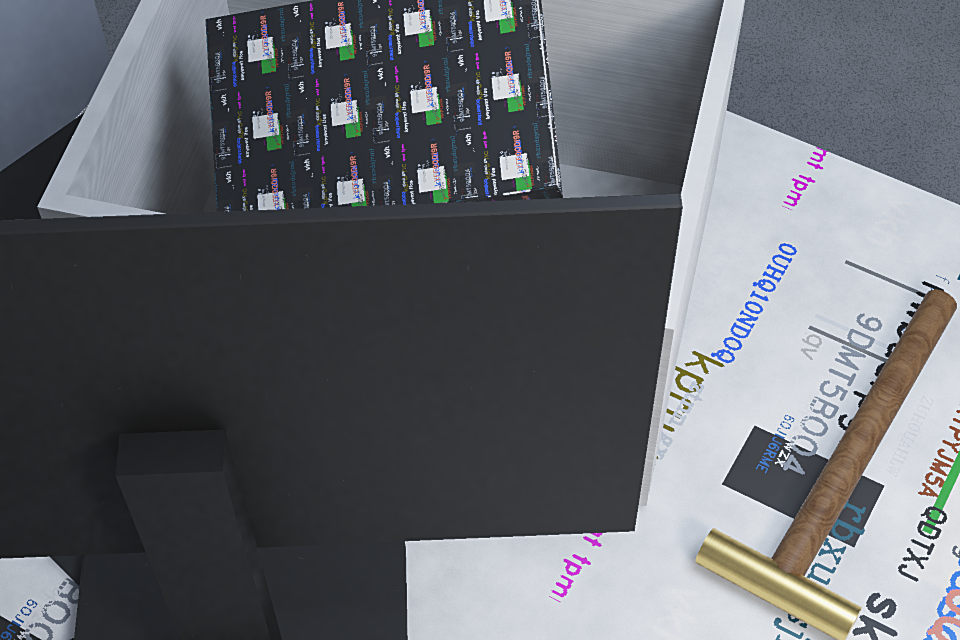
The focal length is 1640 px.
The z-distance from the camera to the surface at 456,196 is 1045 millimetres.
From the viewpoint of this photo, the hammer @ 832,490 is 1121 millimetres away.
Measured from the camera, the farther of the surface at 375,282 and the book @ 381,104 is the book @ 381,104.
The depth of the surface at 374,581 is 1099 millimetres.
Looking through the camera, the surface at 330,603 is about 1091 millimetres away.
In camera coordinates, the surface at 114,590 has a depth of 1097 millimetres.
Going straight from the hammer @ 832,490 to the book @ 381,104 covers 403 millimetres.
